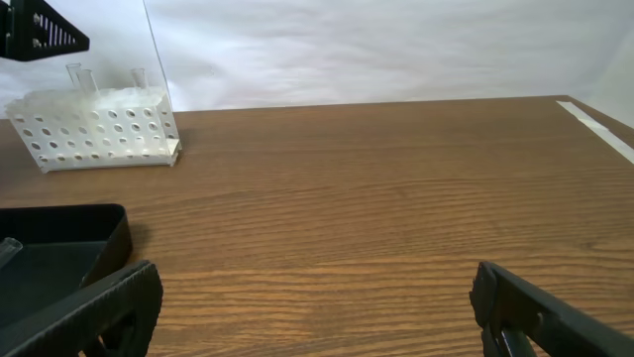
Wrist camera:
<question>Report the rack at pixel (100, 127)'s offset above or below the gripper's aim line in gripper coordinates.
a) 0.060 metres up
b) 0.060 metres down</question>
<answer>b</answer>
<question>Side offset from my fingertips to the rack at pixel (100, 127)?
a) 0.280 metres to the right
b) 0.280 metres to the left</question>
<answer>b</answer>
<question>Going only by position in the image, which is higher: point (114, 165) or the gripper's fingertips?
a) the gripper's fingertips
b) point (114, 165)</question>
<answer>b</answer>
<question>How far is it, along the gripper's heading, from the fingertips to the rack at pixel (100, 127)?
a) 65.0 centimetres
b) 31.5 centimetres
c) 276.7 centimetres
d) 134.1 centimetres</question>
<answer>b</answer>
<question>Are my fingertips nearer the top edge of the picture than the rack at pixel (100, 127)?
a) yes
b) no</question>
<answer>b</answer>
